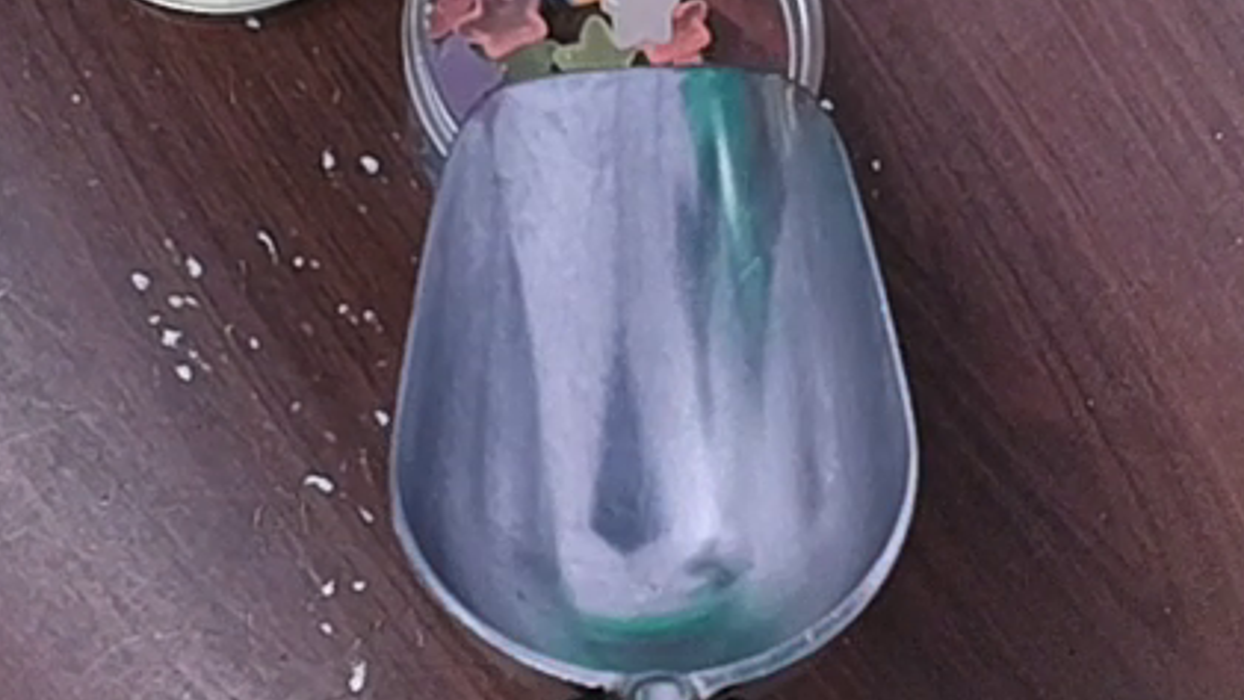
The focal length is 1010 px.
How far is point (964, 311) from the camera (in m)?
0.27
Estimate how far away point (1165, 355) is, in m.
0.29
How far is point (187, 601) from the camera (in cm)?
20.2
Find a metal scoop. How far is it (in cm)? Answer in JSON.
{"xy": [657, 459], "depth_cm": 9.8}
